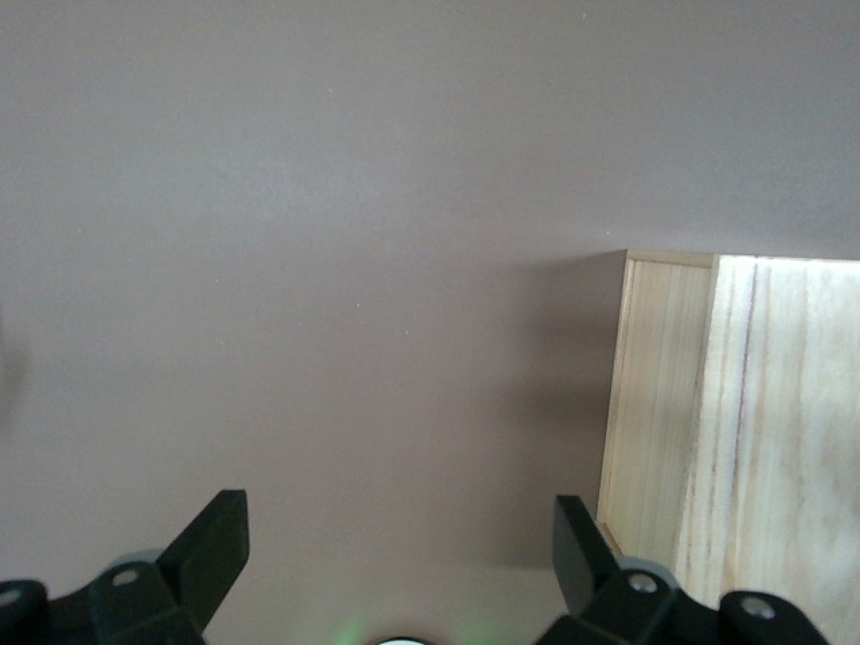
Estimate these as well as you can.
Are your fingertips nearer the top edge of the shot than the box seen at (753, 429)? No
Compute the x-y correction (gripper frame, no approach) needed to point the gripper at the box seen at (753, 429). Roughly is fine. Right: 26 cm; down: 4 cm
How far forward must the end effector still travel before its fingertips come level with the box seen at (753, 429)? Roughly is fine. Roughly 24 cm
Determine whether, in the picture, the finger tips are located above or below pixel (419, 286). Below
